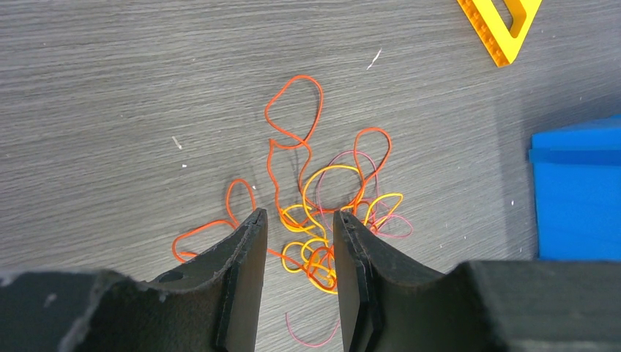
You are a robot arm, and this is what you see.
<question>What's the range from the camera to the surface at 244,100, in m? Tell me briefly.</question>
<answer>In camera coordinates, the surface at 244,100 has a depth of 0.251 meters.</answer>
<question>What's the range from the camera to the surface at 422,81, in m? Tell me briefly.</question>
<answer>In camera coordinates, the surface at 422,81 has a depth of 0.312 meters.</answer>
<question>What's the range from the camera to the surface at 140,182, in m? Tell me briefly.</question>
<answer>In camera coordinates, the surface at 140,182 has a depth of 0.228 meters.</answer>
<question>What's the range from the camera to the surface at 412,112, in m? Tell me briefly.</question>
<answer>In camera coordinates, the surface at 412,112 has a depth of 0.311 meters.</answer>
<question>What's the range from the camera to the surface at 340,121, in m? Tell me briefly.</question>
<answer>In camera coordinates, the surface at 340,121 has a depth of 0.283 meters.</answer>
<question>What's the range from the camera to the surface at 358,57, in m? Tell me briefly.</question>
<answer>In camera coordinates, the surface at 358,57 has a depth of 0.285 meters.</answer>
